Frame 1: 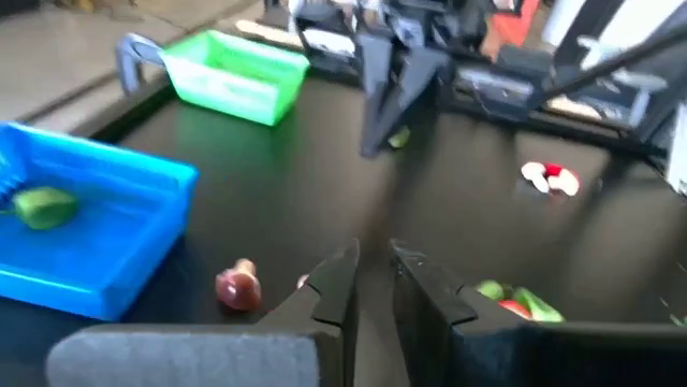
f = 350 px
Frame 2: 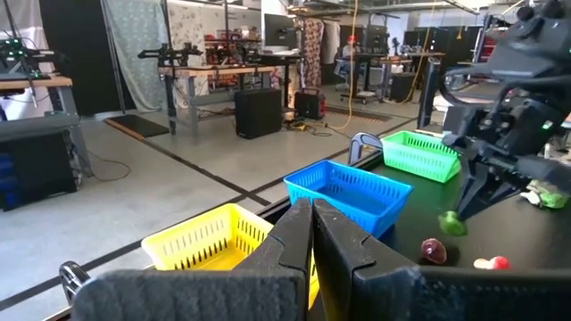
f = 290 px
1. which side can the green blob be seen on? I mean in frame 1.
left
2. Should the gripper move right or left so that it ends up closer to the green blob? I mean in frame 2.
right
